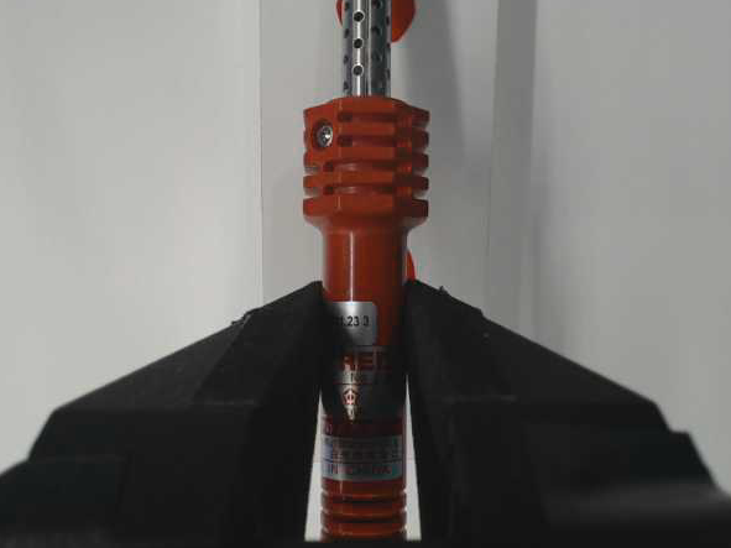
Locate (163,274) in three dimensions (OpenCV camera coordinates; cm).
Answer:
(-5.3, 0.0, 21.0)

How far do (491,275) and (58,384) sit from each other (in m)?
0.119

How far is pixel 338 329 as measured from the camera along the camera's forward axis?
0.496 feet

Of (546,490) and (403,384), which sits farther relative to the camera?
(403,384)

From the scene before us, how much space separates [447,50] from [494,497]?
139 mm

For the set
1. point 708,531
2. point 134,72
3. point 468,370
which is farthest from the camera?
point 134,72

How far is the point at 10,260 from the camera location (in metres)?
0.209

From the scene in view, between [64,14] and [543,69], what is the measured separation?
0.393 feet

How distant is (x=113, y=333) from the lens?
8.39 inches

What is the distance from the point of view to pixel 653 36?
0.203m

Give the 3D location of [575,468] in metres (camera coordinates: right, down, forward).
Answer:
(0.019, 0.017, 0.072)

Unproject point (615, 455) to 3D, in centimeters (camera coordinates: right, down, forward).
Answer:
(2.3, 1.7, 7.3)

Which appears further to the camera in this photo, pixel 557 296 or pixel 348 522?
pixel 557 296

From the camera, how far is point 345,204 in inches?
5.80

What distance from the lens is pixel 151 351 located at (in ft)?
0.704

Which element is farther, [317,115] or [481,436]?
[317,115]

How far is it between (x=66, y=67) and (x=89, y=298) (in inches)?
2.32

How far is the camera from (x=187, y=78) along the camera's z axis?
20.1 centimetres

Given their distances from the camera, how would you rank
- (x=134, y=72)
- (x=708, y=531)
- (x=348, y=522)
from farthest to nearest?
1. (x=134, y=72)
2. (x=348, y=522)
3. (x=708, y=531)

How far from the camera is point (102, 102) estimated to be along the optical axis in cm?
20.2

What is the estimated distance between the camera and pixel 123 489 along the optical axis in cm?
7.0

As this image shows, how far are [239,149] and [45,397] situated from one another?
3.35 inches

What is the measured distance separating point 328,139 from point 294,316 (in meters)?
0.043
